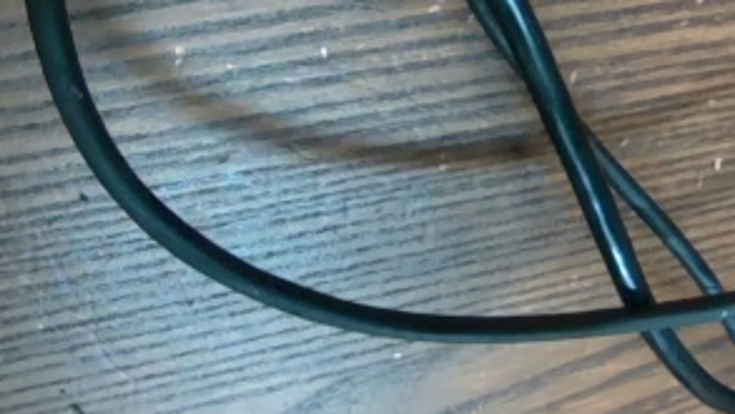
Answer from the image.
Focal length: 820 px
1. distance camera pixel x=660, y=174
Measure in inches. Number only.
5.8
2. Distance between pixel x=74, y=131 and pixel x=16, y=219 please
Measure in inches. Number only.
0.9
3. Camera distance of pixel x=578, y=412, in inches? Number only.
7.1
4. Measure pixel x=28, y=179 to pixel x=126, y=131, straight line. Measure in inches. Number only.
0.6
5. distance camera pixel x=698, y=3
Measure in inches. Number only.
5.0
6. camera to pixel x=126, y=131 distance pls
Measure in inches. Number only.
4.5
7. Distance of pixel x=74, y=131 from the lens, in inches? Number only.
4.2
